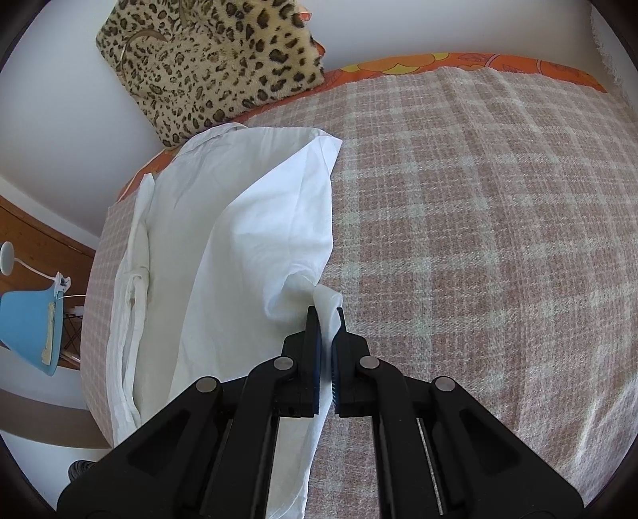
- How much farther into the scene does the spot at (225, 161) lie than the spot at (457, 127)? [cm]
- About 9.6 cm
- How much farther into the scene does the spot at (186, 294) lie than the spot at (432, 142)? [cm]
- About 3.9 cm
- How much farther into the scene does the spot at (322, 196) lie than the spot at (457, 357)? [cm]
- About 6.2 cm
- What's the depth of the spot at (489, 121) in this frame? [cm]
- About 15.9 cm
- I need the actual distance from the spot at (225, 161) to the spot at (322, 196), not the on-screen one. [cm]
- About 15.8 cm
- What is the direct line distance between the spot at (457, 357) and the spot at (186, 294)? [cm]
- About 23.3 cm
- how far between the spot at (457, 127) and the spot at (432, 142)
[cm]
- About 3.2 cm
